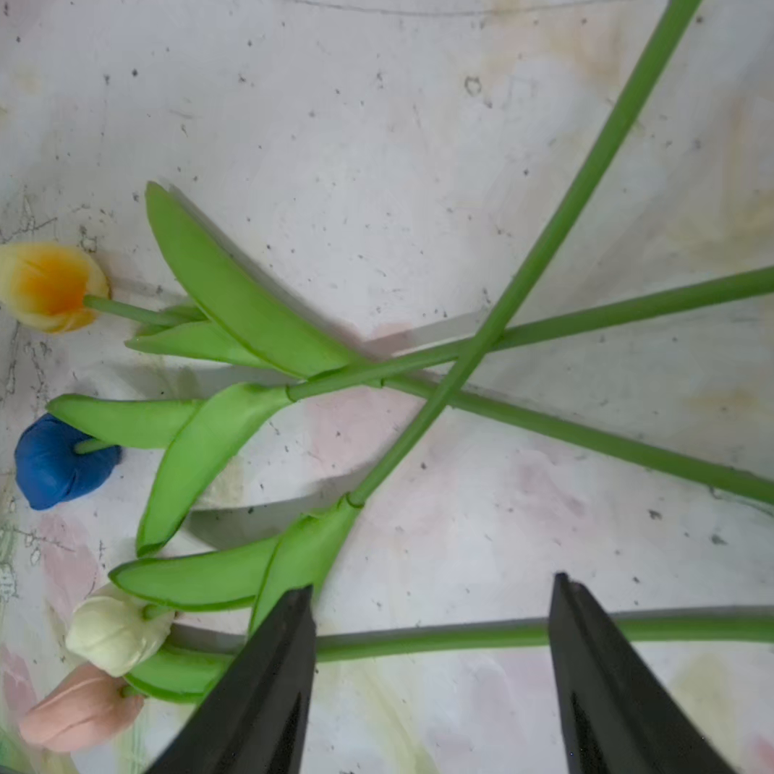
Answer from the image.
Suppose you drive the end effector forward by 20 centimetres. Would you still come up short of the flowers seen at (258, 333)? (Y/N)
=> N.
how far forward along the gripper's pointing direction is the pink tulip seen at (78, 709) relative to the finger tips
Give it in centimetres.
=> 6.2 centimetres.
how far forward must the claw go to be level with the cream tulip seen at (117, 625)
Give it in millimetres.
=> 65 millimetres.
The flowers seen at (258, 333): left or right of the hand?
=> Left.
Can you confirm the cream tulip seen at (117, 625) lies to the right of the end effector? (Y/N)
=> N.
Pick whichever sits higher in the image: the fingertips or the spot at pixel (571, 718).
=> The fingertips.
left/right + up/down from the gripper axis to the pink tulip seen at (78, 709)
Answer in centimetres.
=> 15.9 centimetres left; 15.0 centimetres down.
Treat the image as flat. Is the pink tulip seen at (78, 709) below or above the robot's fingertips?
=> Below.
